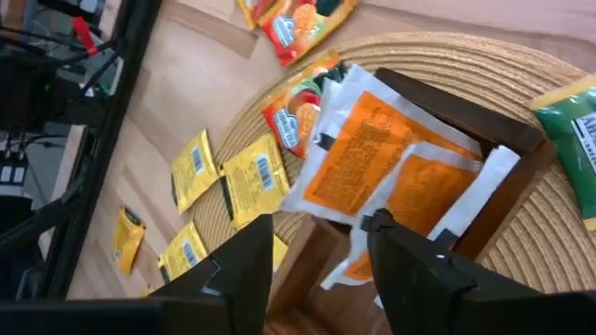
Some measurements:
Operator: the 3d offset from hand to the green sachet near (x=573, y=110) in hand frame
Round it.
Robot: Right by 12 centimetres; up by 3 centimetres; forward by 5 centimetres.
